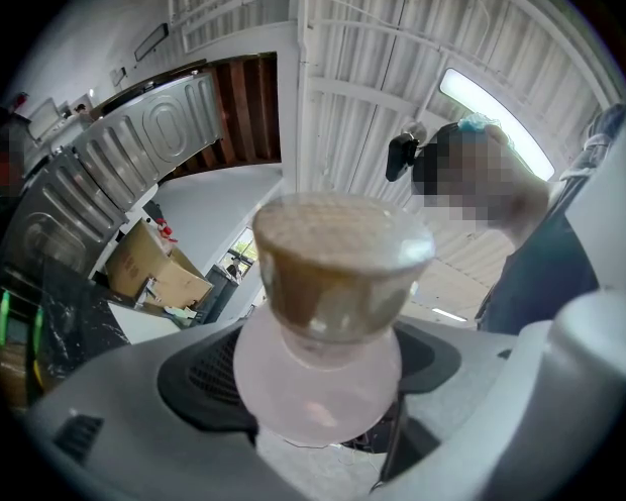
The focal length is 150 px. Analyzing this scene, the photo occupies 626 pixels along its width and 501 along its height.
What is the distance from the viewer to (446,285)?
8.130 ft

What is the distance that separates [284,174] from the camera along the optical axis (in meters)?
1.832

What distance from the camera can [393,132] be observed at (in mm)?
1125

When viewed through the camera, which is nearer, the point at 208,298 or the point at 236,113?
the point at 236,113

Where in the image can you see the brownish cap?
(341, 258)

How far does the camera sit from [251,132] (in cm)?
147.8

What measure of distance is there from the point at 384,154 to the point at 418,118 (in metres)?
0.560

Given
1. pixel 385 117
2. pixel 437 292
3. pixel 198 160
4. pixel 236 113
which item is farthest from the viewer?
pixel 437 292

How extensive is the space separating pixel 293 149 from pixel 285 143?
114mm

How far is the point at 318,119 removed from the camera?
1300 mm

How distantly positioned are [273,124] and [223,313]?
2462 mm

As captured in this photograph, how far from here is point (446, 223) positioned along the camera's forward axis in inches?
64.18

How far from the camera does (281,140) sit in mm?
1440

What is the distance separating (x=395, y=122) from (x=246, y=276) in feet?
8.369

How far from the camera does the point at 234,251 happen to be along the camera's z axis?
3.952 m

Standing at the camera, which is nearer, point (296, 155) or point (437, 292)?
point (296, 155)

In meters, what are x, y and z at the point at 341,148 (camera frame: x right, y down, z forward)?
(0.319, -1.141, 1.498)

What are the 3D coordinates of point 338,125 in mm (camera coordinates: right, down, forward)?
(260, -1285, 1286)
